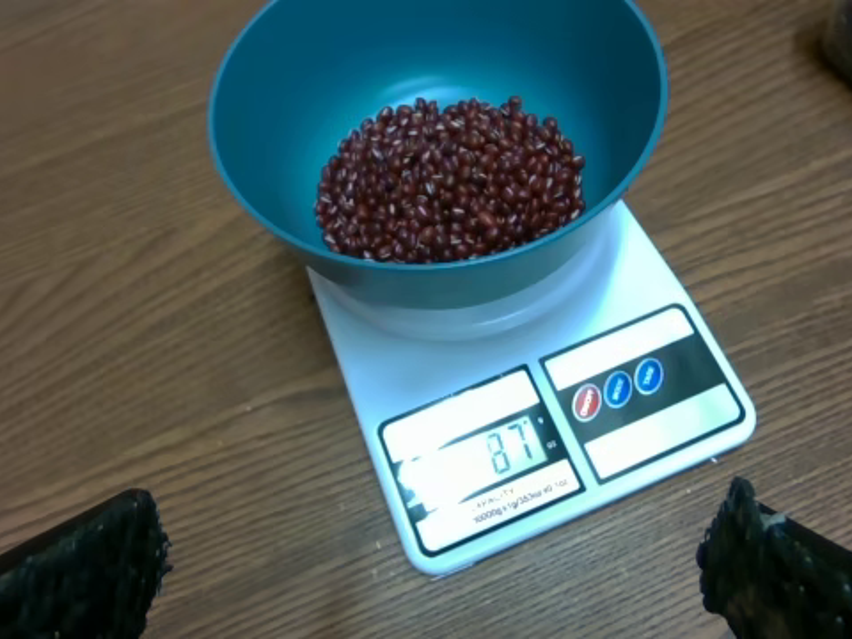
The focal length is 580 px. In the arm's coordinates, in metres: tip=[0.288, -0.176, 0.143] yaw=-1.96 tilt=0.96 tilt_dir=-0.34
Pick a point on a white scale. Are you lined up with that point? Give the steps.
White scale: at (544, 398)
Spot straight below the gripper: (471, 588)
Error right in the image ≈ 0.032 m
Error up in the image ≈ 0.070 m
Image right, in the arm's axes = (cos(yaw), sin(yaw)) = (cos(-1.96), sin(-1.96)) = (-0.379, -0.925)
Image up, in the arm's axes = (-sin(yaw), cos(yaw)) = (0.925, -0.379)
Move = error right × image right + error up × image up = 0.032 × (-0.379, -0.925) + 0.070 × (0.925, -0.379) = (0.053, -0.056) m
New position = tip + move = (0.288, -0.176) + (0.053, -0.056) = (0.341, -0.232) m
Length of the move = √(0.053² + (-0.056)²) = 0.077 m
Lined up (within 0.02 m)? 0.077 ≥ 0.02, so no
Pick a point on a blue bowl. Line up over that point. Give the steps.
Blue bowl: at (331, 59)
Spot straight below the gripper: (471, 588)
Error right in the image ≈ -0.058 m
Error up in the image ≈ 0.216 m
Image right, in the arm's axes = (cos(yaw), sin(yaw)) = (cos(-1.96), sin(-1.96)) = (-0.379, -0.925)
Image up, in the arm's axes = (-sin(yaw), cos(yaw)) = (0.925, -0.379)
Move = error right × image right + error up × image up = -0.058 × (-0.379, -0.925) + 0.216 × (0.925, -0.379) = (0.222, -0.028) m
New position = tip + move = (0.288, -0.176) + (0.222, -0.028) = (0.510, -0.204) m
Length of the move = √(0.222² + (-0.028)²) = 0.224 m
Lined up to begin with (within 0.02 m)? 0.224 ≥ 0.02, so no
